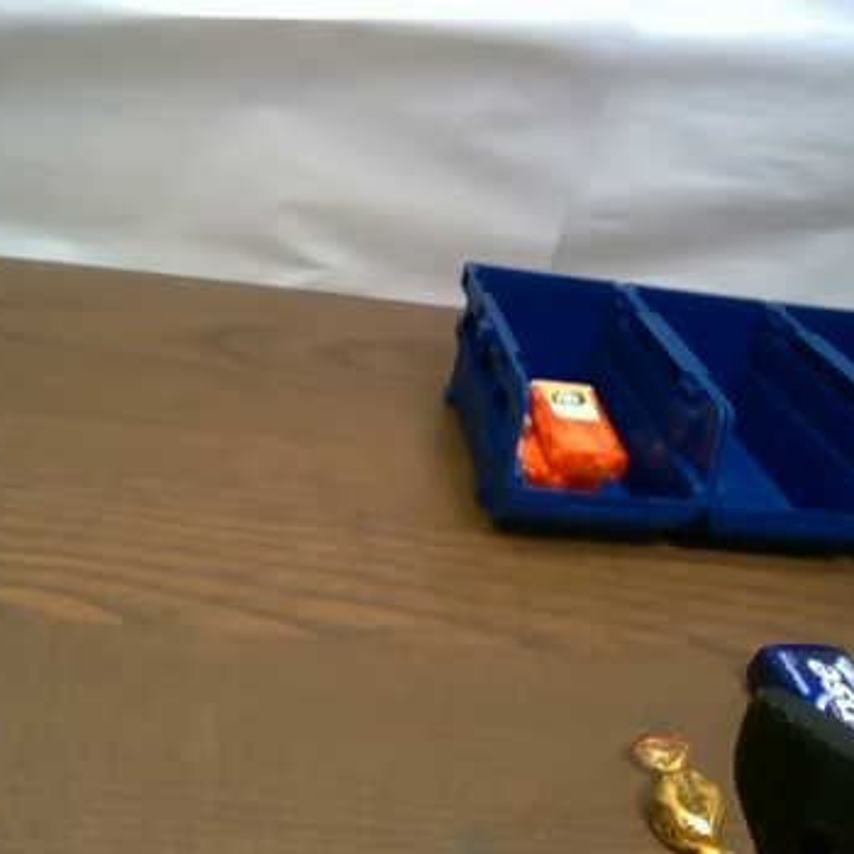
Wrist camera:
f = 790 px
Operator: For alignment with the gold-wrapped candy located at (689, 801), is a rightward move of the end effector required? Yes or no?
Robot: yes
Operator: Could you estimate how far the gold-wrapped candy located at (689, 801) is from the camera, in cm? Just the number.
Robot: 28.2
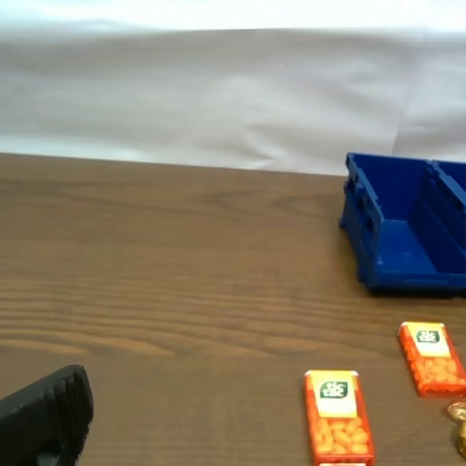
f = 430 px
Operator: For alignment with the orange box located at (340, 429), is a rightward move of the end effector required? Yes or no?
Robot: yes
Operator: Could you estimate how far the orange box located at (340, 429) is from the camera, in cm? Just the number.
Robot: 26.9
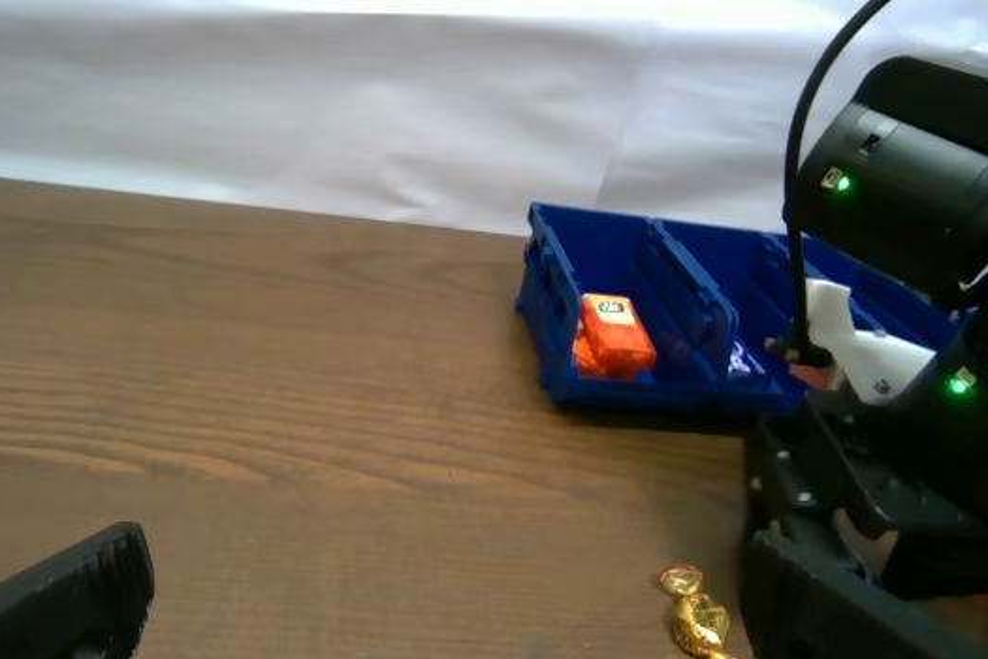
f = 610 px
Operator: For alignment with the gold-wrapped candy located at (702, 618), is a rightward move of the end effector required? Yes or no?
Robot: yes
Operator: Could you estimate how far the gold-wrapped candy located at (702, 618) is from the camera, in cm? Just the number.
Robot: 28.2
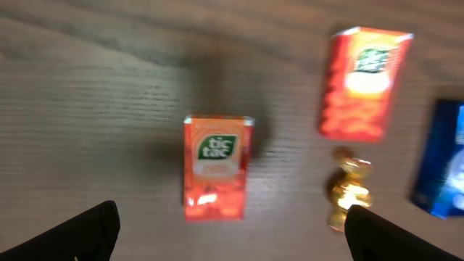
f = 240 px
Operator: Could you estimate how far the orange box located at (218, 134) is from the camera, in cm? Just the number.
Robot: 13.4
